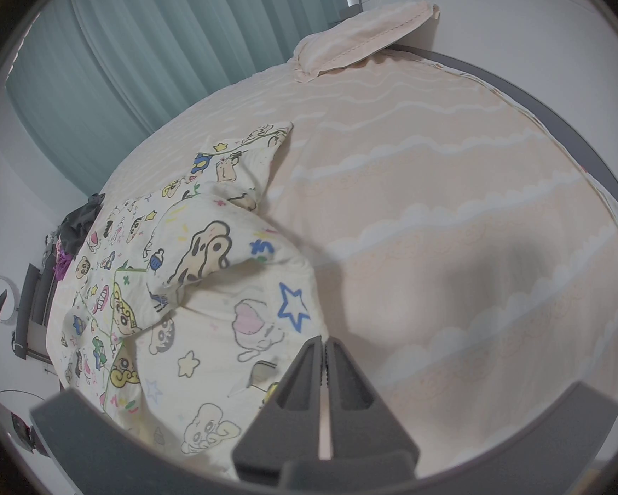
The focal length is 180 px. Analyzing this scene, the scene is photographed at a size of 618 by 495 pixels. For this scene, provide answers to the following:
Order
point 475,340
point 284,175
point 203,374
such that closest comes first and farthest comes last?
1. point 475,340
2. point 203,374
3. point 284,175

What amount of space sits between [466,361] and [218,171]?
0.866 ft

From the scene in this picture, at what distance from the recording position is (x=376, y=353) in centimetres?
8.4

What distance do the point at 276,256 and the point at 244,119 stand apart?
1.139 ft

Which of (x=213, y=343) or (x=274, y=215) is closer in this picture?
(x=213, y=343)

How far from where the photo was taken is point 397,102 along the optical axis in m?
0.189

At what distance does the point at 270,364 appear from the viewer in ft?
0.305

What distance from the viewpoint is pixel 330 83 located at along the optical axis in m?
0.295

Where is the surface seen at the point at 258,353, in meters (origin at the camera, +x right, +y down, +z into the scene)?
(-0.030, 0.062, 0.097)

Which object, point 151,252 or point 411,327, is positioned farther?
point 151,252

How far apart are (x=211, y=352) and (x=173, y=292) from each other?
0.050 metres

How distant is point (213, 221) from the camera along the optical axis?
0.330 feet

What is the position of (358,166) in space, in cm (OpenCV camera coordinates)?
(4.2, -7.0, 14.7)

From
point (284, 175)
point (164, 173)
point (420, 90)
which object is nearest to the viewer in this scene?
point (284, 175)

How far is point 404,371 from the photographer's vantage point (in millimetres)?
76

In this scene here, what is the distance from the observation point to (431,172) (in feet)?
0.410

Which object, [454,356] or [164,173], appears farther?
[164,173]

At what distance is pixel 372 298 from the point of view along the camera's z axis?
0.098m

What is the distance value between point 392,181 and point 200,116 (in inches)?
28.49

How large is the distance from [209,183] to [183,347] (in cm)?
14.0

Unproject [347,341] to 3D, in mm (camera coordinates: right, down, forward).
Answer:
(20, 51, 91)

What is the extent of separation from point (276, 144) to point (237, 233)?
0.475ft

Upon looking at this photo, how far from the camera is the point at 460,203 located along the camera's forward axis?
107 millimetres
